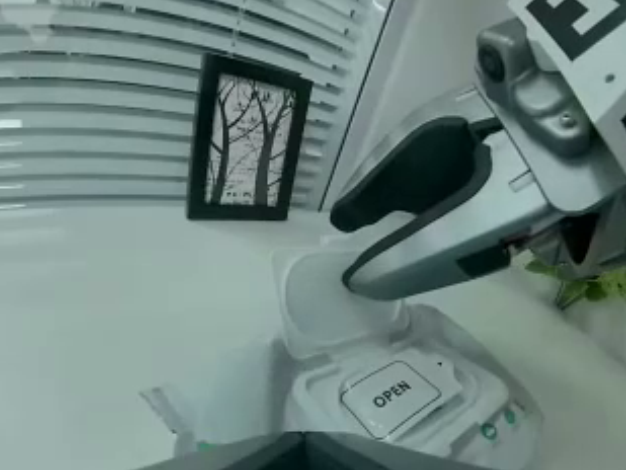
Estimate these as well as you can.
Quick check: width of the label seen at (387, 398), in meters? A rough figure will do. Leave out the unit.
0.03
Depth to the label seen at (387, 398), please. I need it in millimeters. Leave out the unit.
138
